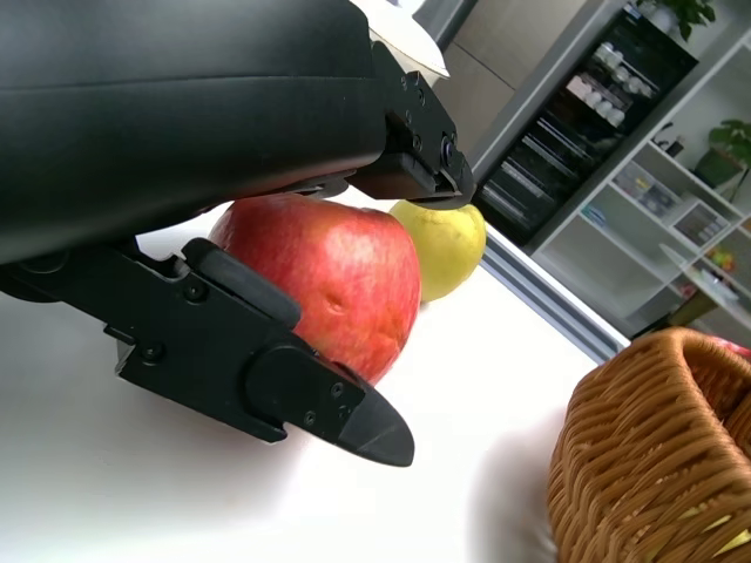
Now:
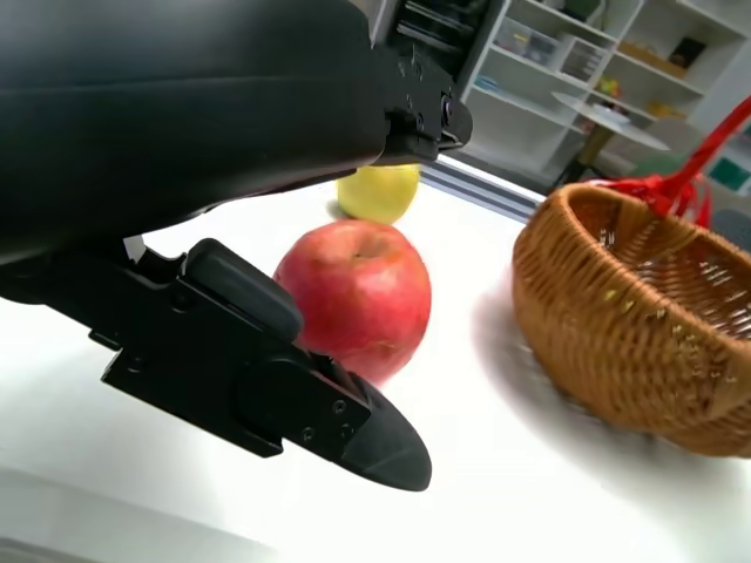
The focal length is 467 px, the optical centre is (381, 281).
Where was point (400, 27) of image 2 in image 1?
[526, 140]
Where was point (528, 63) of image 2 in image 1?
[642, 210]
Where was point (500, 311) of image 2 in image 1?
[529, 473]
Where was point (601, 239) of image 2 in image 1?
[705, 423]
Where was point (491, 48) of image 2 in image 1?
[608, 184]
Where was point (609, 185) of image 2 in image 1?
[739, 352]
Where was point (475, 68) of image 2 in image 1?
[587, 198]
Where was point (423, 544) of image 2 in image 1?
out of view
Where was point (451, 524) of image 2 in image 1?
out of view
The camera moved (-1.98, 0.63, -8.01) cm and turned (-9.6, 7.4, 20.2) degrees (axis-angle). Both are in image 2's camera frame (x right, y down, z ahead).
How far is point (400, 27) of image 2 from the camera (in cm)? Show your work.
Same point in image 1: (526, 140)
Lens distortion: small
Corrected for the turn = (526, 140) rotated by (9.6, -7.4, -20.2) degrees = (398, 21)
Parallax in y = 21 - 27 = -6 px, too small to triangulate
Depth by eye ≈ 331.2 cm
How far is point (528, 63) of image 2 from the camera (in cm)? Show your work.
Same point in image 1: (642, 210)
Lens distortion: small
Corrected for the turn = (642, 210) rotated by (9.6, -7.4, -20.2) degrees = (528, 58)
Parallax in y = 58 - 63 = -5 px, too small to triangulate
Depth by eye ≈ 342.9 cm
